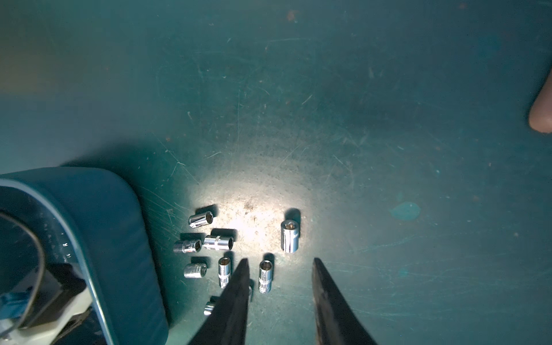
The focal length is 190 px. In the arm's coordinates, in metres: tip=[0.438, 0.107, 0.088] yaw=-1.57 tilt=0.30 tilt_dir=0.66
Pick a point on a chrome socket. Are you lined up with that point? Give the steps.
Chrome socket: pixel (290, 226)
Going straight down, the gripper lands at: (292, 207)
Error right in the image ≈ -0.001 m
Error up in the image ≈ -0.014 m
Image right, in the arm's axes = (cos(yaw), sin(yaw)) = (cos(-1.57), sin(-1.57)) = (0.001, -1.000)
Image up, in the arm's axes = (-sin(yaw), cos(yaw)) = (1.000, 0.001)
Move = error right × image right + error up × image up = -0.001 × (0.001, -1.000) + (-0.014) × (1.000, 0.001) = (-0.014, 0.001) m
Target = tip + move = (0.438, 0.107) + (-0.014, 0.001) = (0.424, 0.108) m
Length of the move = √((-0.014)² + 0.001²) = 0.014 m
Lined up (within 0.02 m)? 0.014 < 0.02, so yes
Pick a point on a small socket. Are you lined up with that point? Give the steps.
Small socket: pixel (200, 219)
Going straight down, the gripper lands at: (292, 207)
Error right in the image ≈ -0.085 m
Error up in the image ≈ -0.015 m
Image right, in the arm's axes = (cos(yaw), sin(yaw)) = (cos(-1.57), sin(-1.57)) = (0.001, -1.000)
Image up, in the arm's axes = (-sin(yaw), cos(yaw)) = (1.000, 0.001)
Move = error right × image right + error up × image up = -0.085 × (0.001, -1.000) + (-0.015) × (1.000, 0.001) = (-0.015, 0.085) m
Target = tip + move = (0.438, 0.107) + (-0.015, 0.085) = (0.423, 0.192) m
Length of the move = √((-0.015)² + 0.085²) = 0.086 m
Lined up (within 0.02 m)? 0.086 ≥ 0.02, so no
